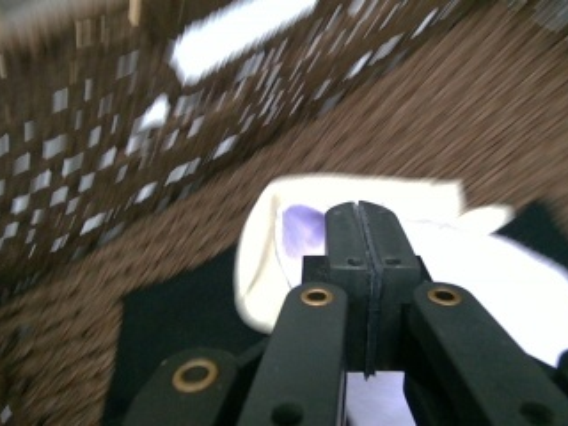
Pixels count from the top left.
The distance from the camera to the spot at (261, 176) is 8.8 inches.
The estimated distance from the spot at (96, 94) to the spot at (409, 71) is 7.0 inches.
Judging by eye, the spot at (160, 57) is 6.3 inches from the camera.
